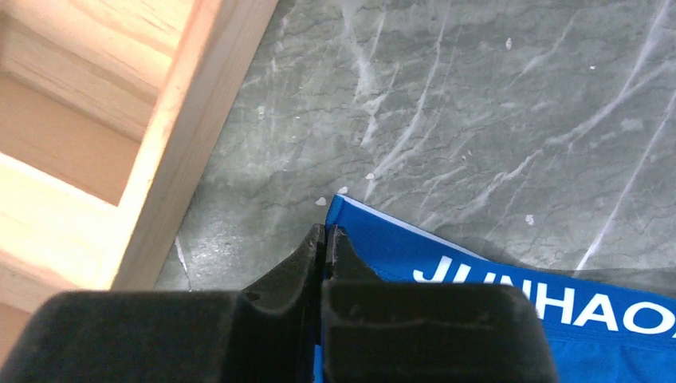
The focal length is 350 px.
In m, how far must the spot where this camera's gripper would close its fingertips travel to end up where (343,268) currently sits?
0.055

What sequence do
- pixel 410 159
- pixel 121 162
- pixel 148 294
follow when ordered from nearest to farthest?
pixel 148 294
pixel 121 162
pixel 410 159

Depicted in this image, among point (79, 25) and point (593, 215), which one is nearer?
point (79, 25)

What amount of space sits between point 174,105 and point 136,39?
0.061 meters

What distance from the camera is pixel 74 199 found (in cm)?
15.1

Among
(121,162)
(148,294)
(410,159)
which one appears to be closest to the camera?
(148,294)

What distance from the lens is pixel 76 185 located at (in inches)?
3.94

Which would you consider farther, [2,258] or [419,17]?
[2,258]

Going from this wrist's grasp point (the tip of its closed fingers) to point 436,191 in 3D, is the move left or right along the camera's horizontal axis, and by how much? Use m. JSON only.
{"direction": "right", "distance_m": 0.046}

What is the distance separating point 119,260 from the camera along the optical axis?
10.7 centimetres

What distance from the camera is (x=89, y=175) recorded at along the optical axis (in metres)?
0.107

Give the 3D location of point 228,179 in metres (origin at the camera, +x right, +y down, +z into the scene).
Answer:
(-0.051, -0.004, 0.151)

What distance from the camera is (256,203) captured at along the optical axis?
0.154 meters

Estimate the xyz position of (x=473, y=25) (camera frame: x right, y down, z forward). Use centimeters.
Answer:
(4.9, -6.2, 13.0)

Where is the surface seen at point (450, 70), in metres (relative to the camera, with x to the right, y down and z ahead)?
(0.042, -0.047, 0.135)

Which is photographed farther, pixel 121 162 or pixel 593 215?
pixel 593 215

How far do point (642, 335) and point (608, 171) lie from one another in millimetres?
84

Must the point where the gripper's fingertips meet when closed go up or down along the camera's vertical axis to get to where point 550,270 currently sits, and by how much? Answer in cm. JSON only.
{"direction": "down", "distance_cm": 1.9}

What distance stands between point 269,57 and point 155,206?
69mm

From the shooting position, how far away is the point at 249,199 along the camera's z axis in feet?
0.503

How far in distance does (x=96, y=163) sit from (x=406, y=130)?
0.370 feet

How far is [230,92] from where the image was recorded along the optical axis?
5.09 inches

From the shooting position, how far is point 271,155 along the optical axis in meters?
0.147

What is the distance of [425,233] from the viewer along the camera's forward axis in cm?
15.6

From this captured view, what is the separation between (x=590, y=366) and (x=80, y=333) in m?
0.213

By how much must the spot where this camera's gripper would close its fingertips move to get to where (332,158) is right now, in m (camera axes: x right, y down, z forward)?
(0.001, -0.032, -0.002)

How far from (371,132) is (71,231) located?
0.468ft
